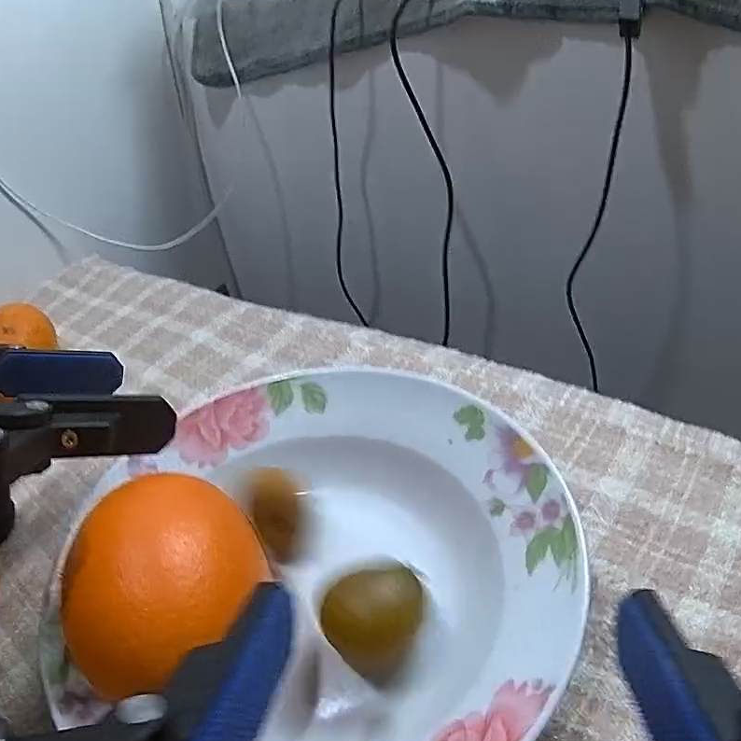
### Would you say the greenish fruit at 372,615 is wider than 2 centimetres? Reply YES or NO.
YES

### I want the one farther from the camera, the tan fruit at 274,508 or the greenish fruit at 372,615.
the tan fruit

### how far away is the big orange at 162,582 from the camera in this shot
(Unit: cm)
around 12.4 centimetres

